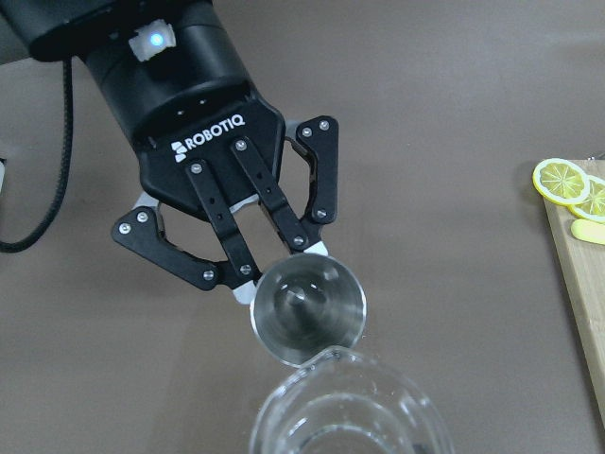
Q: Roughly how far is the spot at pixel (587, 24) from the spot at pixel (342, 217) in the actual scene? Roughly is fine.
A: About 19 inches
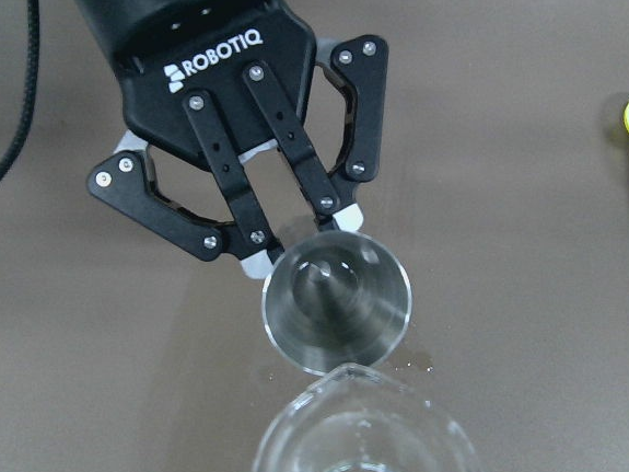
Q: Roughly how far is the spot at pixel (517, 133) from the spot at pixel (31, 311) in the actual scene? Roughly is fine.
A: About 17 inches
